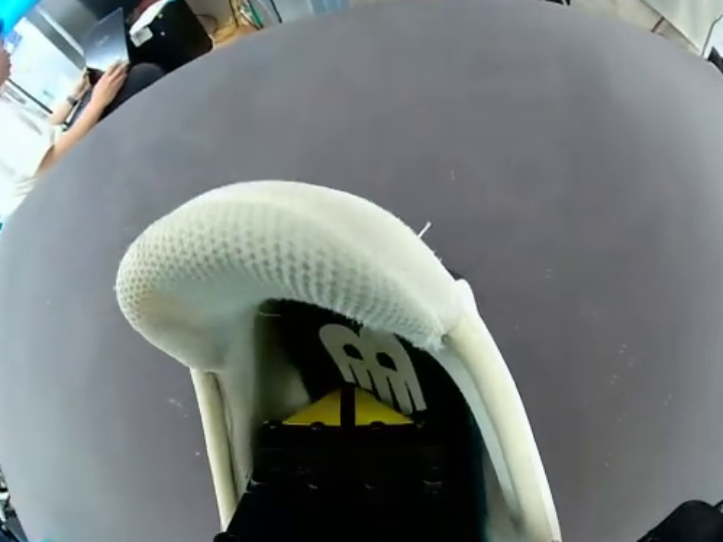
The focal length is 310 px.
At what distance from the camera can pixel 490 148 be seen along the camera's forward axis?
158 millimetres

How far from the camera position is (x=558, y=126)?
155 mm

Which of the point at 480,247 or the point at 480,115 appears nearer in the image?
the point at 480,247

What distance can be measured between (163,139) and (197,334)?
24.6cm

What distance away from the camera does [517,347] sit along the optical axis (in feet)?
0.420

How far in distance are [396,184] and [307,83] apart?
116 millimetres

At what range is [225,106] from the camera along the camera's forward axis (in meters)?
0.206

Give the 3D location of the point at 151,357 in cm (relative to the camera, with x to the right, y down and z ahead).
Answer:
(-13.5, 5.5, 15.9)

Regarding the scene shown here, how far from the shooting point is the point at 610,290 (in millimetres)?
125

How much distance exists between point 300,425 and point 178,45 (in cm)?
211.8

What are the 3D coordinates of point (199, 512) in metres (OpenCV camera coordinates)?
(-0.100, 0.151, 0.127)

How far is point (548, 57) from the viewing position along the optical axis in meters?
0.173

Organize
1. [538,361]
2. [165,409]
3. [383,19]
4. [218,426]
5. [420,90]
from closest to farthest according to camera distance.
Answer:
[218,426] → [538,361] → [165,409] → [420,90] → [383,19]

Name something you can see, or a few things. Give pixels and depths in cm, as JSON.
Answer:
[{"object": "white shoe", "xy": [280, 261], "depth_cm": 4.8}, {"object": "insole", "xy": [373, 361], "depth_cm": 9.3}]

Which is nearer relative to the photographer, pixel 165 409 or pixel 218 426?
pixel 218 426

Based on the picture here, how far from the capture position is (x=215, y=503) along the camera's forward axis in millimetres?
128

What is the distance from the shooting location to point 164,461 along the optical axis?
0.139m

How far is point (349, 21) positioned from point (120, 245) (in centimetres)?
28.3
